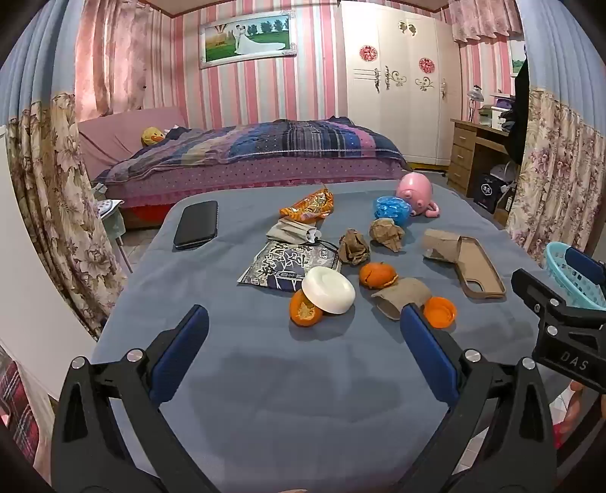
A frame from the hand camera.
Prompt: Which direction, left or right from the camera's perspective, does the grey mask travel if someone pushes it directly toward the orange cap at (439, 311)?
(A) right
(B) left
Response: (A) right

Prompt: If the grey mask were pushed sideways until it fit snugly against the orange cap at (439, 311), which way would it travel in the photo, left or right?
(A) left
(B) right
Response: (B) right

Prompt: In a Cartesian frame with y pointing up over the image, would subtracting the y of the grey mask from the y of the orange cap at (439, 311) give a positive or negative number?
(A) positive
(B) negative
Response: (B) negative

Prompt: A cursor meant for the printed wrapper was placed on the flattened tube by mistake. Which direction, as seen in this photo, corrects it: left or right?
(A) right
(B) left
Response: (B) left

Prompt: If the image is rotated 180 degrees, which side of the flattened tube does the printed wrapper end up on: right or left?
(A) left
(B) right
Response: (B) right

